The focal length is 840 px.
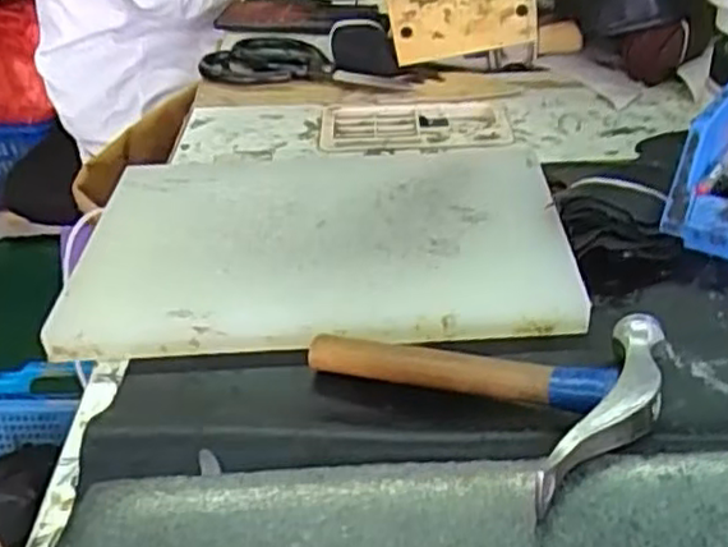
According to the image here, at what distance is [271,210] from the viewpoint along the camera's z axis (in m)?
0.549

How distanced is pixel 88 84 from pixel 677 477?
0.959 metres

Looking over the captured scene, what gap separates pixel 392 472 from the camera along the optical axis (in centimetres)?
36.5

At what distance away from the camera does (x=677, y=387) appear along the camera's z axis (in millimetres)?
412

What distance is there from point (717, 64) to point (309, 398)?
0.439 metres

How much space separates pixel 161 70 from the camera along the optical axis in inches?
41.92

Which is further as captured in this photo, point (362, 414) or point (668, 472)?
point (362, 414)

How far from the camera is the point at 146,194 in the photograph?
580 millimetres

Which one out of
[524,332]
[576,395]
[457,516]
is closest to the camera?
[457,516]

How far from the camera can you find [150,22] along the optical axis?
104.8 cm

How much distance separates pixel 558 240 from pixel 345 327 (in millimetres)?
137

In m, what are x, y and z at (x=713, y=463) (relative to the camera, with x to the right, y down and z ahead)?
(0.150, 0.082, 0.348)

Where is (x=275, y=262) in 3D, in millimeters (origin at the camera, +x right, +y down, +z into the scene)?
(-52, -6, 500)

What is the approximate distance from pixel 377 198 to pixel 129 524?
265 mm

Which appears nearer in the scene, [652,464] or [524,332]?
[652,464]

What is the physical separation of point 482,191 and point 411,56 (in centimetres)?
23.4

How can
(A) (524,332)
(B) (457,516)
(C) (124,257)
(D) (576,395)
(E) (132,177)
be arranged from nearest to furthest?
(B) (457,516) → (D) (576,395) → (A) (524,332) → (C) (124,257) → (E) (132,177)

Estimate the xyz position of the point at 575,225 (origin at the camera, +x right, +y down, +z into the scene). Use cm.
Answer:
(12.6, -2.8, 49.0)

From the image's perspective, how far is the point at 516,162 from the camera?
0.576 metres

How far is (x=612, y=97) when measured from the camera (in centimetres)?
67.4

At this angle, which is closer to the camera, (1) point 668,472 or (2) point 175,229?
(1) point 668,472

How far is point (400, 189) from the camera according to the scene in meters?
0.552

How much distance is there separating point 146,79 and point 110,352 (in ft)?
2.266
